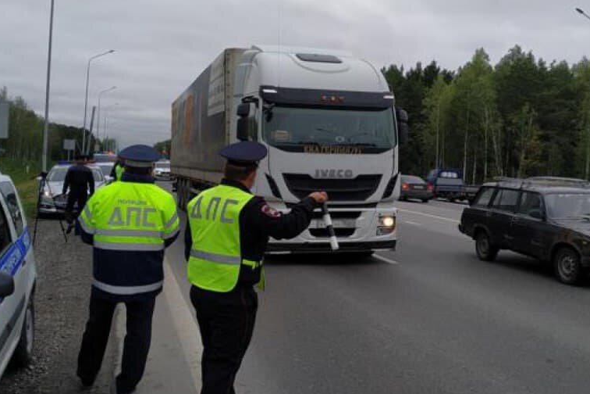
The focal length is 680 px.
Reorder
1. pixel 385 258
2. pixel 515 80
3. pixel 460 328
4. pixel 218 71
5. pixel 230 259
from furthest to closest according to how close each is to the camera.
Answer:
pixel 515 80
pixel 218 71
pixel 385 258
pixel 460 328
pixel 230 259

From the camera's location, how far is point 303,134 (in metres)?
11.1

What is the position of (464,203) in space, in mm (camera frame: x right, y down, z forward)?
(9659, 369, 38799)

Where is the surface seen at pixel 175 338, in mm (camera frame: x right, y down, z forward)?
(-1156, 1356, 6714)

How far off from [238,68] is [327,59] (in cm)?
190

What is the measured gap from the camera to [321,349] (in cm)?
640

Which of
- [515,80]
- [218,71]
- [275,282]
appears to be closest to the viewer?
[275,282]

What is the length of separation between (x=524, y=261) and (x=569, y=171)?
5313 centimetres

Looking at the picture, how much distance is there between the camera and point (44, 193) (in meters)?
19.0

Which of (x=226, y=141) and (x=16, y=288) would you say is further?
(x=226, y=141)

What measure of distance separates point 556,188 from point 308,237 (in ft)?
13.8

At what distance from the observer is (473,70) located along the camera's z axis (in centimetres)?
6809

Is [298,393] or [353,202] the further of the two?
[353,202]

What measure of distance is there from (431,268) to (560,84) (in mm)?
58758

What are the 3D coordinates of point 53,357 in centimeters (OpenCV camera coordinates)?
(-201, 133, 581)

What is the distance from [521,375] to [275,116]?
6518mm

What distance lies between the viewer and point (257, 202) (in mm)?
3932

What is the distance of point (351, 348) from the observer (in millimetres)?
6429

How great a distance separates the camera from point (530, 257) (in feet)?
41.3

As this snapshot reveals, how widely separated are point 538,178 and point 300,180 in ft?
15.5

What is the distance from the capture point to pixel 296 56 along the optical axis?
1189cm

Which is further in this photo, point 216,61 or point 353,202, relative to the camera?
point 216,61

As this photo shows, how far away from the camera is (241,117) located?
11.2 m
